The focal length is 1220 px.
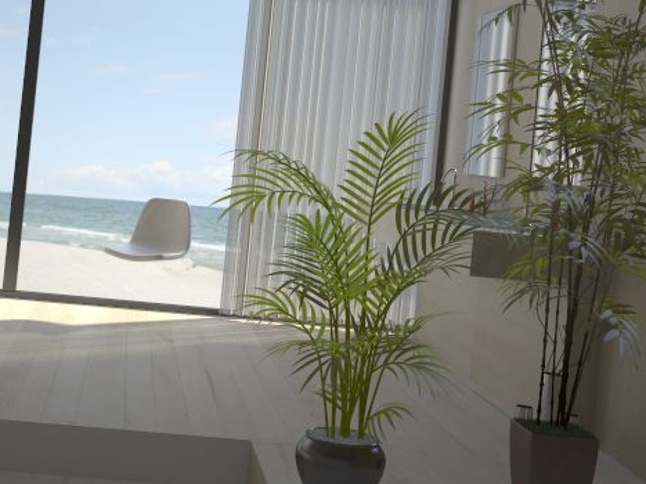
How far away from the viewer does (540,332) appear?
5.16m

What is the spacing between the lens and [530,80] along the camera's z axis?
5.92 m

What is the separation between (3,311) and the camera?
652cm

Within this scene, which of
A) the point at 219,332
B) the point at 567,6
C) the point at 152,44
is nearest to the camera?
the point at 567,6

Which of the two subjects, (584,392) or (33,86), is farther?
(33,86)

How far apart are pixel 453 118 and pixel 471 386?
1956mm

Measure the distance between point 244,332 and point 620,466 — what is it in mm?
2635

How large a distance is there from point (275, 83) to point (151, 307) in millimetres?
1501

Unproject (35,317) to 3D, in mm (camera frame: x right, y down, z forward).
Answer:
(-1525, 402, 6458)

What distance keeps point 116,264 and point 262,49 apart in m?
10.7

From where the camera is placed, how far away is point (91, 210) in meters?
17.2

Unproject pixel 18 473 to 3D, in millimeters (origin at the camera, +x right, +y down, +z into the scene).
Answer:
(-1032, 784, 4174)

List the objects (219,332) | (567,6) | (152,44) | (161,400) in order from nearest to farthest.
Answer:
(161,400) → (567,6) → (219,332) → (152,44)

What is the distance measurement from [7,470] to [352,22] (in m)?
3.83

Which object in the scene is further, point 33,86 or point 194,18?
point 194,18

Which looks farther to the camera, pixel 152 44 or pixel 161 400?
pixel 152 44

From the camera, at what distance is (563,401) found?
3784mm

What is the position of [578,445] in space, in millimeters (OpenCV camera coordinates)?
(726, 577, 3682)

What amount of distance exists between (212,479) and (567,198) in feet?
5.47

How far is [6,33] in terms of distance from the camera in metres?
16.7

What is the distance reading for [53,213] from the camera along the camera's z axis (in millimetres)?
17123

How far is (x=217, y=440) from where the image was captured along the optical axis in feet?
14.1

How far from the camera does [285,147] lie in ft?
23.5
